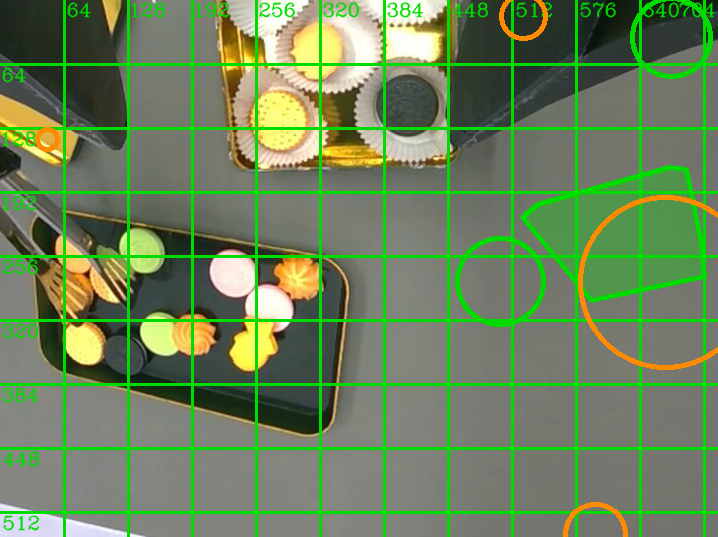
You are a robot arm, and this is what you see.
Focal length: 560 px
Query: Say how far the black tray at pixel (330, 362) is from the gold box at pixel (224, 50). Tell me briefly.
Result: Estimated: 289 mm.
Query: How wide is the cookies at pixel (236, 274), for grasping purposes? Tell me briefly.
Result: Best guess: 45 mm.
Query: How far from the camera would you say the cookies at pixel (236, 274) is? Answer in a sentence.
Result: I'd estimate 497 mm.
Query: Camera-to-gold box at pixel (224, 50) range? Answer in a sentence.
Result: I'd say 414 mm.
